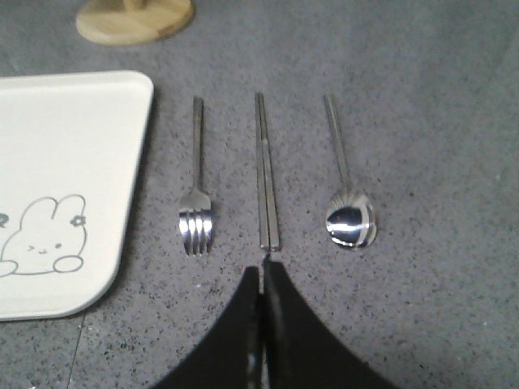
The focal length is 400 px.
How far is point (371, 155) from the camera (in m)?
0.343
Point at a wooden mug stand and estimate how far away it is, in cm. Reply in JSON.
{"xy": [105, 22], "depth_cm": 48.9}
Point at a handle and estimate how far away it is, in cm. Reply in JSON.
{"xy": [334, 125], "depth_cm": 36.3}
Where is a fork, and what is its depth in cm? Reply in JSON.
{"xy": [195, 224], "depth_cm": 29.3}
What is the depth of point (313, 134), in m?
0.363
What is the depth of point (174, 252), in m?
0.289
